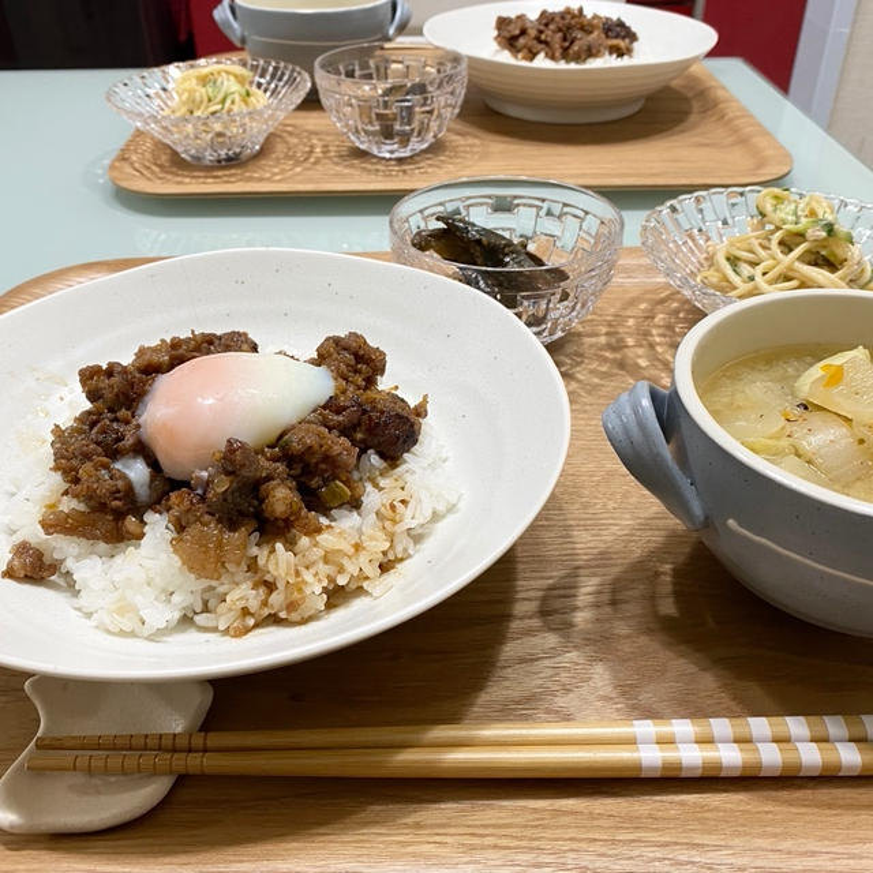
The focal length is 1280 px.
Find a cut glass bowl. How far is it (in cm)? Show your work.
Position in the image: (210, 128)
Edge pixels: (112, 107), (298, 104)
Size in the image = sqrt((298 - 112)**2 + (107 - 104)**2) = 186 px
True size ~ 10.5 cm
Distance from the camera = focal length * true size / size in the image = 1280 * 10.5 / 186 = 72.3 cm
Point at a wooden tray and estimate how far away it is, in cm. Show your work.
Position in the image: (491, 146)
Edge pixels: (109, 173), (775, 141)
Size in the image = sqrt((775 - 109)**2 + (173 - 141)**2) = 667 px
True size ~ 38.6 cm
Distance from the camera = focal length * true size / size in the image = 1280 * 38.6 / 667 = 74.1 cm
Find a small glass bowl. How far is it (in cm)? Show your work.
Position in the image: (525, 223)
Edge pixels: (394, 206), (613, 269)
Size in the image = sqrt((613 - 394)**2 + (269 - 206)**2) = 228 px
True size ~ 10.7 cm
Distance from the camera = focal length * true size / size in the image = 1280 * 10.7 / 228 = 60.1 cm
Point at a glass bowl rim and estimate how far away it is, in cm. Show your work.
Position in the image: (572, 261)
Edge pixels: (389, 214), (624, 233)
Size in the image = sqrt((624 - 389)**2 + (233 - 214)**2) = 236 px
True size ~ 10.1 cm
Distance from the camera = focal length * true size / size in the image = 1280 * 10.1 / 236 = 54.8 cm
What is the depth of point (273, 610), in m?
0.42
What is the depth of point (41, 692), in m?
0.41
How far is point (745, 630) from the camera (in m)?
0.43
